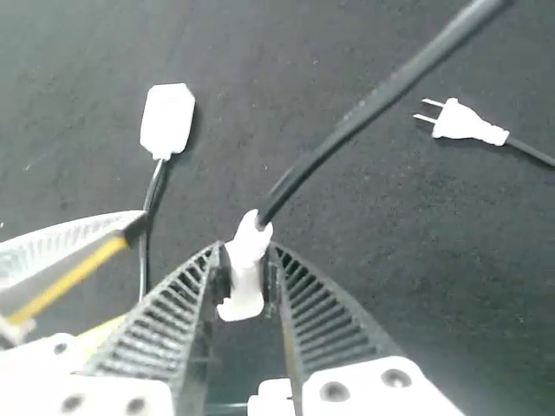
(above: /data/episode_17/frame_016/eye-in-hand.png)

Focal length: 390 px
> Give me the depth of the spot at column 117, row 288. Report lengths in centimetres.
27.6
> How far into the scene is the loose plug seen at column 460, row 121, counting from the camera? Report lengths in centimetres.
23.9
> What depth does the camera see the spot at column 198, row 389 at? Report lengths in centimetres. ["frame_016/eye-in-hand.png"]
9.1
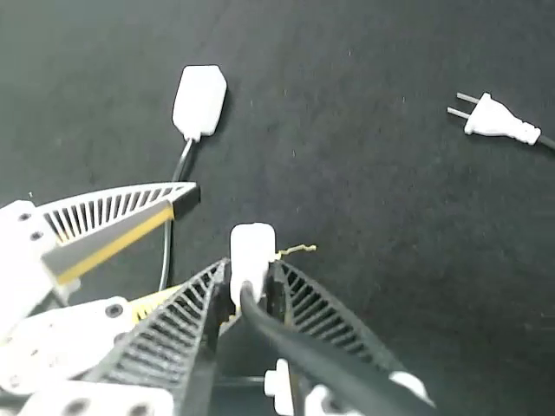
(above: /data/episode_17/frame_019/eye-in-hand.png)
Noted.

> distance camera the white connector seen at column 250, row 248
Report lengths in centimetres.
12.3
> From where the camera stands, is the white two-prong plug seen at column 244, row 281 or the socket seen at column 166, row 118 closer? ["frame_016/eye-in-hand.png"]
white two-prong plug
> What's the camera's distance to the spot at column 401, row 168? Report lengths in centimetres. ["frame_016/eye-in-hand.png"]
25.1
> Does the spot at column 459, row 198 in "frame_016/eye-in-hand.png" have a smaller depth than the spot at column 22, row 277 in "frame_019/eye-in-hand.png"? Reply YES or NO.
NO.
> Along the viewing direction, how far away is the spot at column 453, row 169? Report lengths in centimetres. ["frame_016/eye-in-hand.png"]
24.1
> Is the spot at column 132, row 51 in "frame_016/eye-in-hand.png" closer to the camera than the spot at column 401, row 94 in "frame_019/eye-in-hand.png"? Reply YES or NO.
NO.
